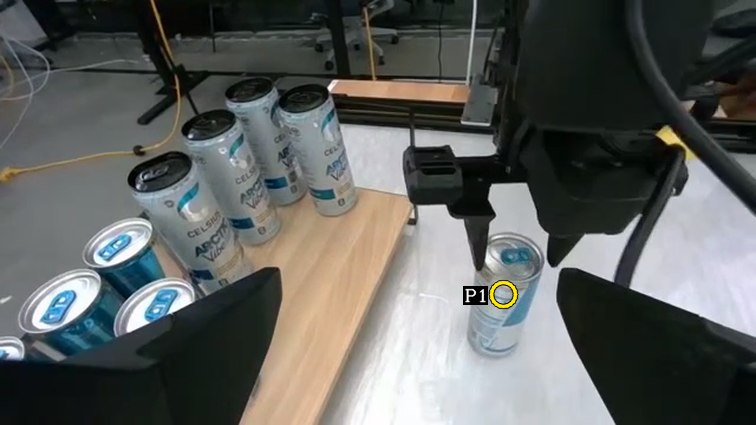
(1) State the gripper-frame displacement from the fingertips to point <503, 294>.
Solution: right by 87 mm, down by 107 mm, forward by 170 mm
